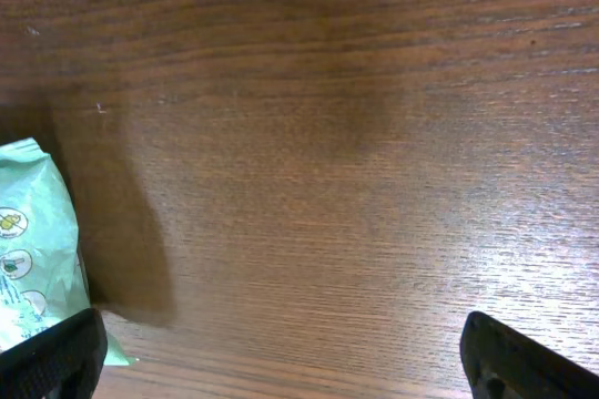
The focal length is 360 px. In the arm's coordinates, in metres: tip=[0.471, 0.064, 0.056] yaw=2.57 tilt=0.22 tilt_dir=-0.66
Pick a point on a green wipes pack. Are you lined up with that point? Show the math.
Green wipes pack: at (1, 211)
Spot straight below the gripper: (313, 223)
Error right in the image ≈ -0.128 m
Error up in the image ≈ 0.005 m
Image right, in the arm's axes = (cos(yaw), sin(yaw)) = (cos(2.57), sin(2.57)) = (-0.841, 0.541)
Image up, in the arm's axes = (-sin(yaw), cos(yaw)) = (-0.541, -0.841)
Move = error right * image right + error up * image up = -0.128 * (-0.841, 0.541) + 0.005 * (-0.541, -0.841) = (0.105, -0.073) m
Target = tip + move = (0.471, 0.064) + (0.105, -0.073) = (0.576, -0.009) m
Distance to move = sqrt(0.105^2 + (-0.073)^2) = 0.128 m
Lined up (within 0.02 m)? 0.128 >= 0.02, so no
